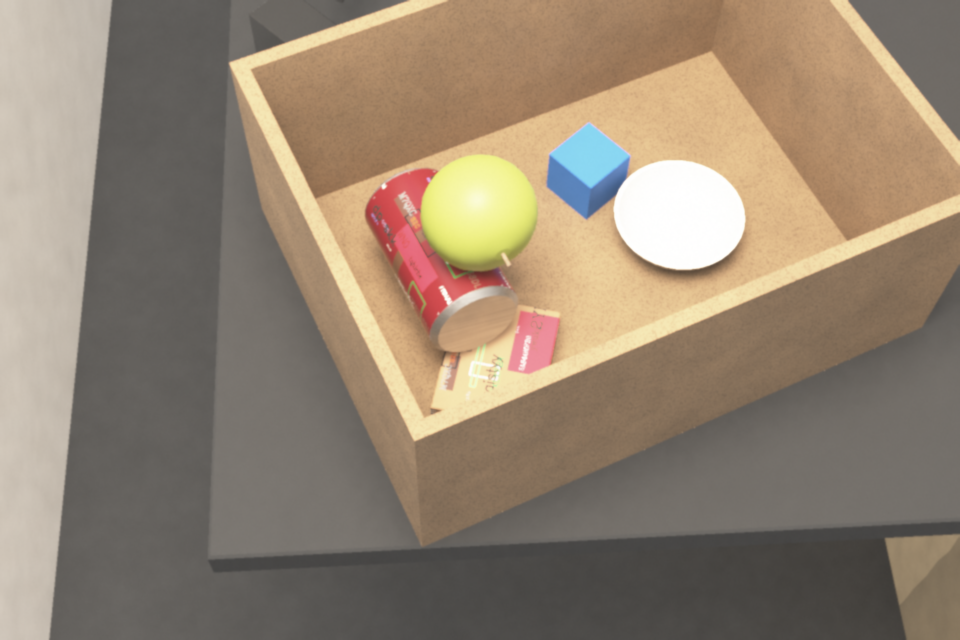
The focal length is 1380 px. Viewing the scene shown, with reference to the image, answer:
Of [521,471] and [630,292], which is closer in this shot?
[521,471]

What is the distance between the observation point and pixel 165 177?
2.046 metres

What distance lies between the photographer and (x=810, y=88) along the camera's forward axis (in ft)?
3.297

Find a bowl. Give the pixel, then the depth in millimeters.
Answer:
[679, 215], 1045 millimeters

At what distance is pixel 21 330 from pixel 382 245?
2.741ft

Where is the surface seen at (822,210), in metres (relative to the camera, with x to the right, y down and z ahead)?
(0.262, -0.084, 1.053)

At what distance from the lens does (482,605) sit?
1.728m

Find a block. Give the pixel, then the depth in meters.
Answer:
[587, 170], 1.017 meters

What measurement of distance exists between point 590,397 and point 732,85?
1.280ft

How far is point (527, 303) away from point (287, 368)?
0.592 ft

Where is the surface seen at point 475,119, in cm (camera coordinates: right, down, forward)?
(-0.3, -15.5, 106.1)

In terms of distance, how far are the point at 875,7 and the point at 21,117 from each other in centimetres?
103.6

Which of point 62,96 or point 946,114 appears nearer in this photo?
point 946,114

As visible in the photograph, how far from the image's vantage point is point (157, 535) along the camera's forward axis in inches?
69.65

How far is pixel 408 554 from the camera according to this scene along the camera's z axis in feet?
3.047

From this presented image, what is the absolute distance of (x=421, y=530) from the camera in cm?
89.3

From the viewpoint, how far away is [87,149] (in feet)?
6.593

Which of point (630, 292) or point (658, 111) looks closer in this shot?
point (630, 292)

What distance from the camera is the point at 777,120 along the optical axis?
1070mm
